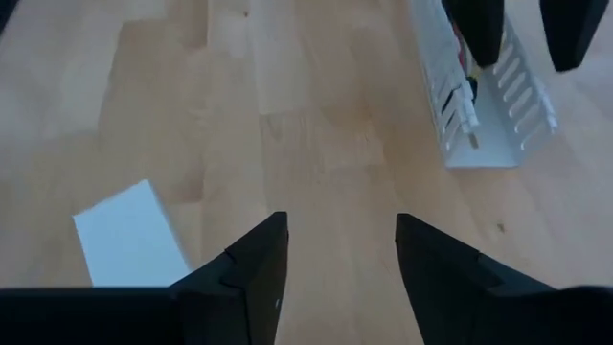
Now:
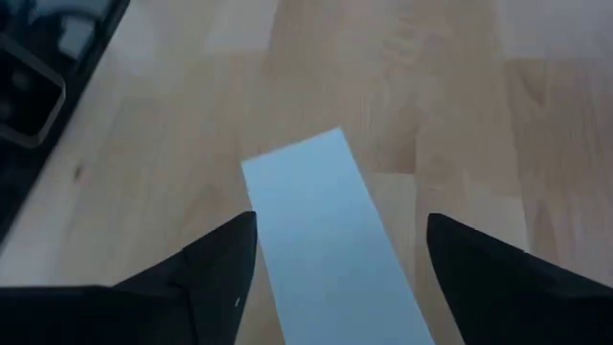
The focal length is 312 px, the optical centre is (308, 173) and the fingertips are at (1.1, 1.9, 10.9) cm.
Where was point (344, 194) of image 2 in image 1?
[152, 238]
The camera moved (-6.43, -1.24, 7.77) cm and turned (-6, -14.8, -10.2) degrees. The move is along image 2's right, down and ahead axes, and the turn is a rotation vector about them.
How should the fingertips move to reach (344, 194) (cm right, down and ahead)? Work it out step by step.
In image 1: (152, 238)
Lens distortion: small
Corrected for the turn = (152, 238) rotated by (6, 14.8, 10.2) degrees = (239, 181)
Disparity in x = 239 - 344 = -105 px
Pixels from centre = 239 - 308 = -69 px
Depth = (focal length · move right - pixels from centre · move ahead) / disparity = (312 · (-6.43) - (-69) · 7.77) / (-105) = (-2006.16 - (-536.13)) / (-105) = -1470.03 / (-105) = 14.0 cm
Right of the camera = (x - centre x) · depth / focal length = (344 - 308) · 14.0 / 312 = 1.6 cm
Down from the camera = (y - centre y) · depth / focal length = (194 - 173) · 14.0 / 312 = 0.9 cm
From the fingertips = (right, down, depth) - fingertips = (1.6, 0.9, 14.0) - (1.1, 1.9, 10.9) = (0.5, -1.0, 3.1) cm
Between the fingers? no
